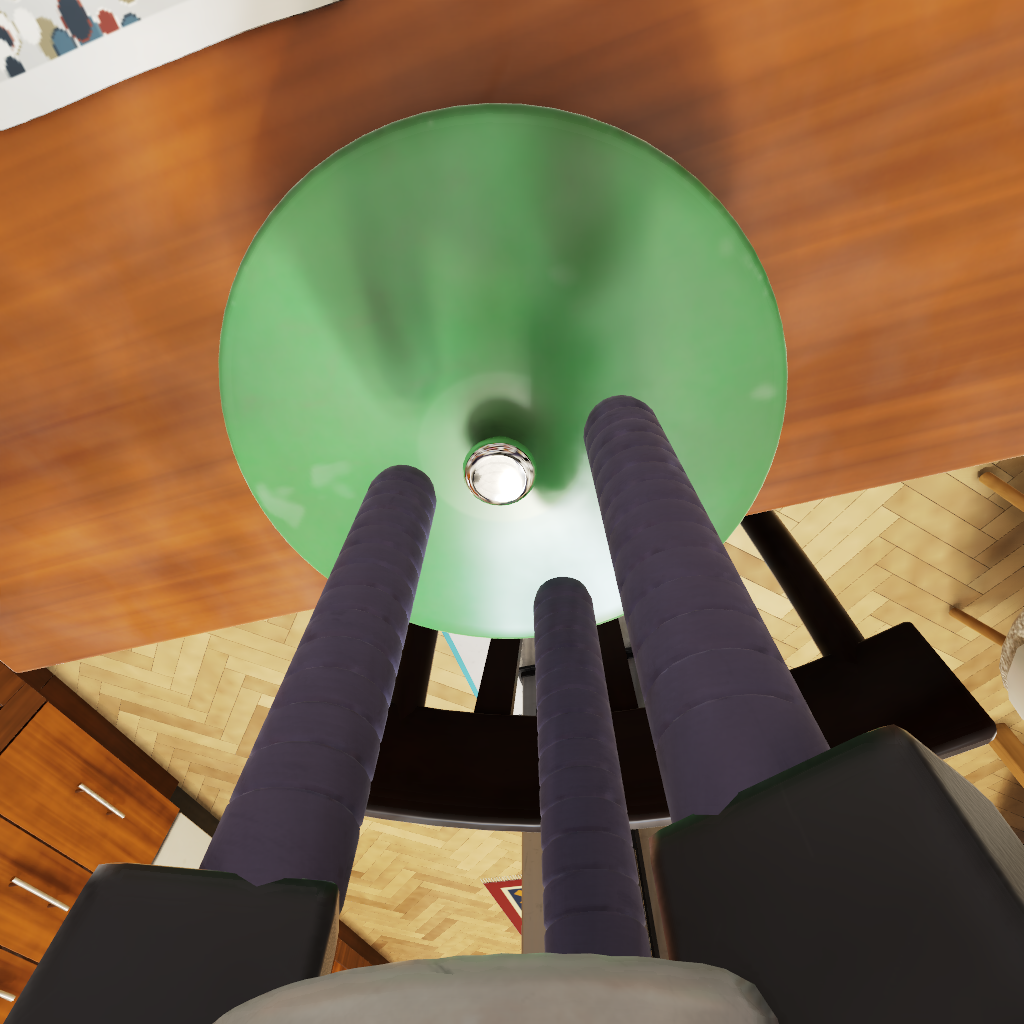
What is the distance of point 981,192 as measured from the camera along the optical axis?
197 mm

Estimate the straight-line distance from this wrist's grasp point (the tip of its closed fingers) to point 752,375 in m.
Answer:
0.07

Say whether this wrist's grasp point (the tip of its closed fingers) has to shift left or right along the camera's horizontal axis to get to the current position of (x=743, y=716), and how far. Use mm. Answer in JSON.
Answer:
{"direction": "right", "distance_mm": 18}

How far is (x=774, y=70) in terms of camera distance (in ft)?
0.59

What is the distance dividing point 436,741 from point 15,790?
160.5cm

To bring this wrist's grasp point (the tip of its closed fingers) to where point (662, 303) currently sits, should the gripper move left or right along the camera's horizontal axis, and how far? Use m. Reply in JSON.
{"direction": "right", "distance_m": 0.035}

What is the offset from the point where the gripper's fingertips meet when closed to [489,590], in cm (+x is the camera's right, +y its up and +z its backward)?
(-1.2, -3.2, -5.3)

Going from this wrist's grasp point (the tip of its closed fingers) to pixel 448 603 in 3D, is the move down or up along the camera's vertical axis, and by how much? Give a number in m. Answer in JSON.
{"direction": "down", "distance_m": 0.037}

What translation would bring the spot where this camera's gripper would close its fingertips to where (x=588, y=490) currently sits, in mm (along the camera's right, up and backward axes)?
(20, 4, -27)

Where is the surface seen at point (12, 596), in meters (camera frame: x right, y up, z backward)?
(-0.304, -0.052, -0.322)

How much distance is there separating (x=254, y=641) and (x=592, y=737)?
61.90 inches

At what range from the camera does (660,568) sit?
0.07m

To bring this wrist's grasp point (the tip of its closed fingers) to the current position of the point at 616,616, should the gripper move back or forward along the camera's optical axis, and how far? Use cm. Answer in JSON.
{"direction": "forward", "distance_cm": 6.0}

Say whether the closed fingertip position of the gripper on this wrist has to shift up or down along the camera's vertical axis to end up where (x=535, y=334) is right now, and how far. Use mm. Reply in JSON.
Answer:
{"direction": "up", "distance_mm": 45}

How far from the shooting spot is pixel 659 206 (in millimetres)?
126

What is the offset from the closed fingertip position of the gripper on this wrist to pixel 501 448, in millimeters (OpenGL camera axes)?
(-7, 14, -3)

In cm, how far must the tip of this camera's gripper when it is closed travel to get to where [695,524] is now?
6.8

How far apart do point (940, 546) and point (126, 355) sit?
1554 mm

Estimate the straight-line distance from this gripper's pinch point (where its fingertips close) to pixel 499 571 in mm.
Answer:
54

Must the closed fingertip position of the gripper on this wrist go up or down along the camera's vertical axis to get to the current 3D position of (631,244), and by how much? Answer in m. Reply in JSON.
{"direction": "up", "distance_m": 0.063}
